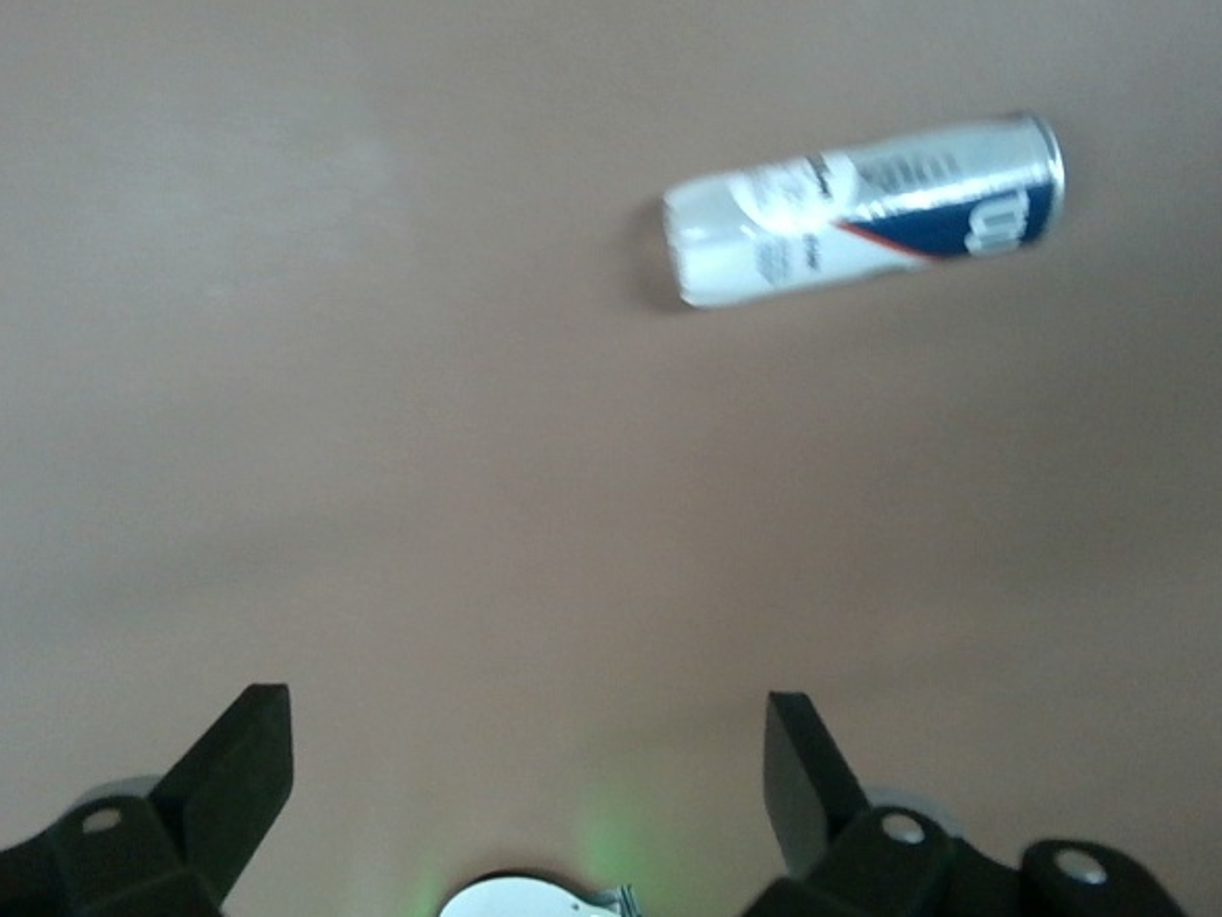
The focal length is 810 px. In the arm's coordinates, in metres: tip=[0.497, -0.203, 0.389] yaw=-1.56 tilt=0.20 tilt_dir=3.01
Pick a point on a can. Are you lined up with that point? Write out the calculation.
Can: at (909, 204)
Spot straight below the gripper: (580, 360)
Error right in the image ~ 0.185 m
Error up in the image ~ 0.099 m
Image right, in the arm's axes = (cos(yaw), sin(yaw)) = (cos(-1.56), sin(-1.56)) = (0.011, -1.000)
Image up, in the arm's axes = (-sin(yaw), cos(yaw)) = (1.000, 0.011)
Move = error right * image right + error up * image up = 0.185 * (0.011, -1.000) + 0.099 * (1.000, 0.011) = (0.101, -0.184) m
Target = tip + move = (0.497, -0.203) + (0.101, -0.184) = (0.598, -0.387) m
Length of the move = sqrt(0.101**2 + (-0.184)**2) = 0.210 m
Lined up (within 0.02 m)? 0.210 >= 0.02, so no
